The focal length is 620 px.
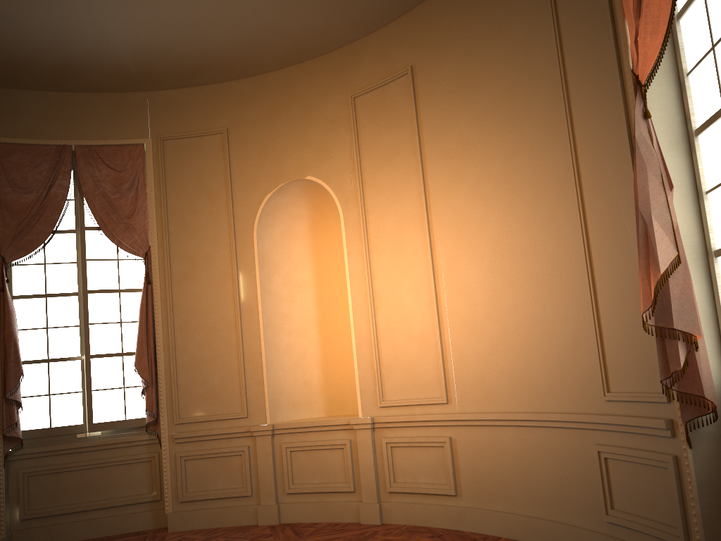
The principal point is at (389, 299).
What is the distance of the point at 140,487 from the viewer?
5.97 meters

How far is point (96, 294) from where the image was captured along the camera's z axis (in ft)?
19.7

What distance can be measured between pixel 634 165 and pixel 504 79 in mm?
1664

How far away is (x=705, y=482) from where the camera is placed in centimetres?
301

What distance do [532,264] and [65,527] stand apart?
4.81 m

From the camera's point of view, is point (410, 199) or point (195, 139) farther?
point (195, 139)

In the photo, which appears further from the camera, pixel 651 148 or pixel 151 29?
pixel 151 29

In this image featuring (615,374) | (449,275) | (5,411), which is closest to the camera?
(615,374)

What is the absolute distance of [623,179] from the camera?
3399mm

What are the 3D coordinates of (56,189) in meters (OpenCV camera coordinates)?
(-3.15, -1.04, 5.91)

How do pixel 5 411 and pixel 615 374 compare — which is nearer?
pixel 615 374

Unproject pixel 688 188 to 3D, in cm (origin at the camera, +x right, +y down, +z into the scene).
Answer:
(152, -56, 317)

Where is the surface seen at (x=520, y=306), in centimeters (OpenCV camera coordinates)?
(92, 5, 437)

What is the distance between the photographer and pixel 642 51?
3.10 metres

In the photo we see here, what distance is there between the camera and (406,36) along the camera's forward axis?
531 centimetres

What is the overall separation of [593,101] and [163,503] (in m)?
5.16

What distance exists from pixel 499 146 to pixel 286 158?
2.31 meters

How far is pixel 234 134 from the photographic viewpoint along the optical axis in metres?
6.12

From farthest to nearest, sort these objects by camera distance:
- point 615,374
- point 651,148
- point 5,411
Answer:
point 5,411
point 615,374
point 651,148

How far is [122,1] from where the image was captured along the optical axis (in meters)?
4.78

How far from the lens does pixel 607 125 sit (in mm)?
3510

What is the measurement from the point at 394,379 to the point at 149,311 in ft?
8.13

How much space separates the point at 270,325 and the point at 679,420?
3.90 meters
